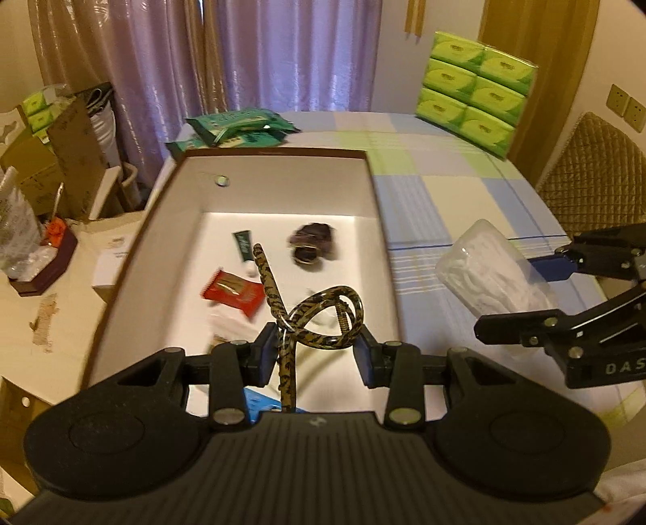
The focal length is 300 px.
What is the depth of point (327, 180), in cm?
40.3
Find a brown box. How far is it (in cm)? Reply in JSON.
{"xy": [275, 152], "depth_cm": 37.0}
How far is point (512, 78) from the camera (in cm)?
48.5
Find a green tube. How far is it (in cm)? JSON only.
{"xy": [243, 246], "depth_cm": 39.9}
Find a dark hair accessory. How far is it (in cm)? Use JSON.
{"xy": [313, 244], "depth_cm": 36.7}
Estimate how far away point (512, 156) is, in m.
0.85
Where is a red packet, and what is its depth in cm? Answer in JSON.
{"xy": [234, 292], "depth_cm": 33.1}
